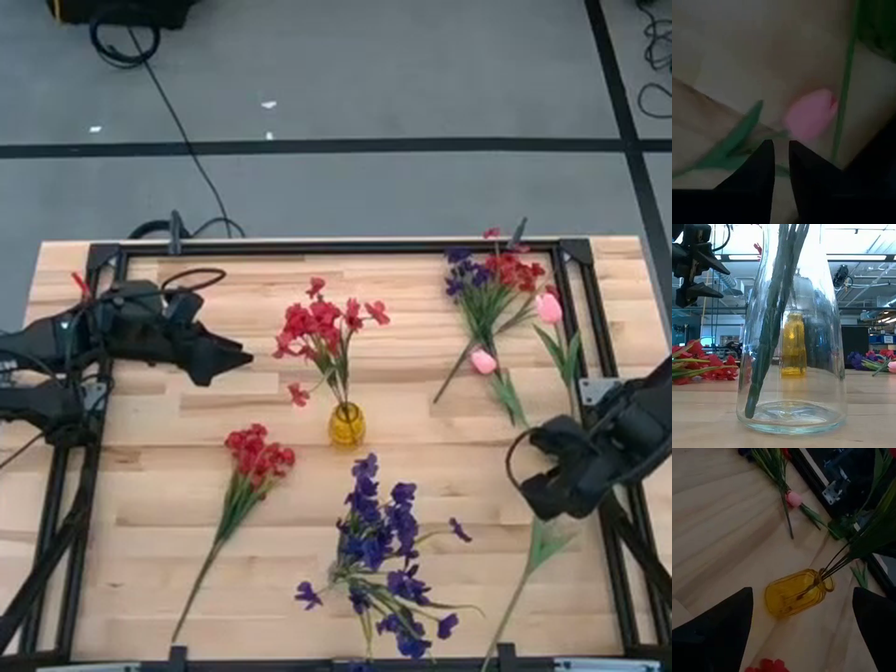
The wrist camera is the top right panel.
Query: What's your best estimate of how long the pink tulip at (812, 116) is (m)? Tell me briefly.
Result: Approximately 0.050 m.
Query: Judging by the image, how wide do you think the pink tulip at (812, 116) is (m)? Tell me briefly.
Result: Best guess: 0.035 m.
Query: How far away does the pink tulip at (812, 116) sit from the point where this was shot (m)? Tell me briefly.
Result: Estimated at 0.169 m.
